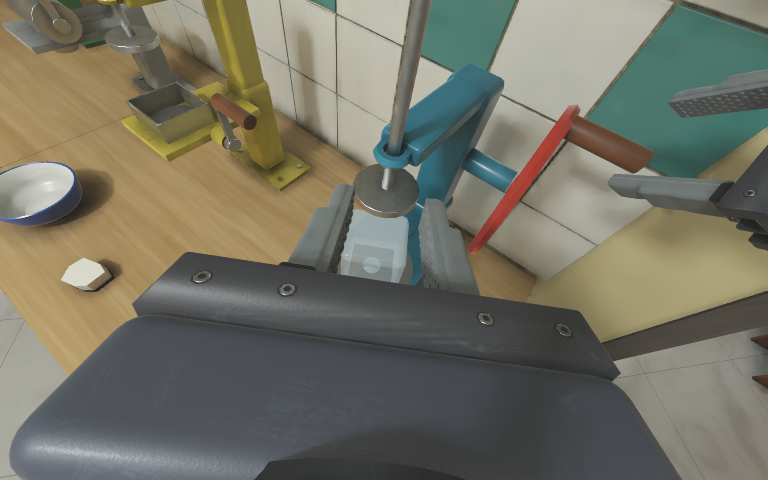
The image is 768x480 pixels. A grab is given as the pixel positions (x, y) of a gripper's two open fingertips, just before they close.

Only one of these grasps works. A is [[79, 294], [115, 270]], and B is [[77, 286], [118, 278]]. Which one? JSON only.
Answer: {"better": "A", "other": "finger_hits_object"}

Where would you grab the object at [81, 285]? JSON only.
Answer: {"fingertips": [[72, 293], [109, 262]]}

